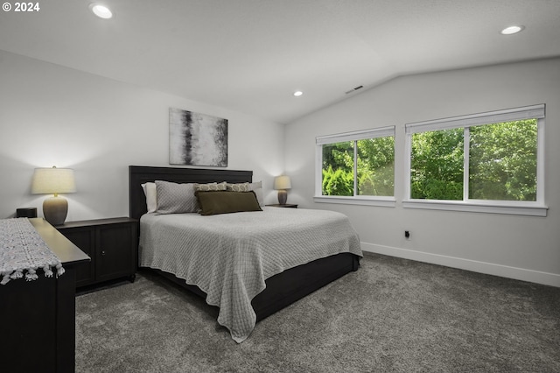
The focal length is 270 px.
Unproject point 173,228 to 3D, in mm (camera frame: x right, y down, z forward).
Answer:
(-996, 398, 2576)

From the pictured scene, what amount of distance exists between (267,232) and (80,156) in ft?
7.47

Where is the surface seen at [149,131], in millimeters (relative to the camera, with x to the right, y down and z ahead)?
(-1653, -691, 3473)

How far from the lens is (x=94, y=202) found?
120 inches

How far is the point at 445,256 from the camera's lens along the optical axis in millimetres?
3502

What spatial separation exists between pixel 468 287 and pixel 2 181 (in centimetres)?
457

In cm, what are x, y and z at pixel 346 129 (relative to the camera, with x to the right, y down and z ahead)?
(107, -93, 446)

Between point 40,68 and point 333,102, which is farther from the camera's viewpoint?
point 333,102

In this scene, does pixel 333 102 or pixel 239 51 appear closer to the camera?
pixel 239 51

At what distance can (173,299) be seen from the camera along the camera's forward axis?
2455 millimetres

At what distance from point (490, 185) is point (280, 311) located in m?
2.91

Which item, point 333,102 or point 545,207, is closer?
point 545,207

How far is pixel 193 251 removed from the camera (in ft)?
7.47

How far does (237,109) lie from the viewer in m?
4.38

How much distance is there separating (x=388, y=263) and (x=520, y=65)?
268 cm

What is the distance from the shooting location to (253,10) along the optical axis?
2197mm

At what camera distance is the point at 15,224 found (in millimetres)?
1766

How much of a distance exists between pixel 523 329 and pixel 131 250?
11.3ft

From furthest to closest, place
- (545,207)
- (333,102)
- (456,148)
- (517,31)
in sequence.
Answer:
(333,102), (456,148), (545,207), (517,31)

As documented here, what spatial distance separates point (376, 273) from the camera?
3.19 m

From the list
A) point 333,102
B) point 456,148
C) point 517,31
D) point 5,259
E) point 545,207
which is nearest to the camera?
point 5,259

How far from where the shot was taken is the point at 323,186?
4953 millimetres

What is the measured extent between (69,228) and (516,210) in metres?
4.54
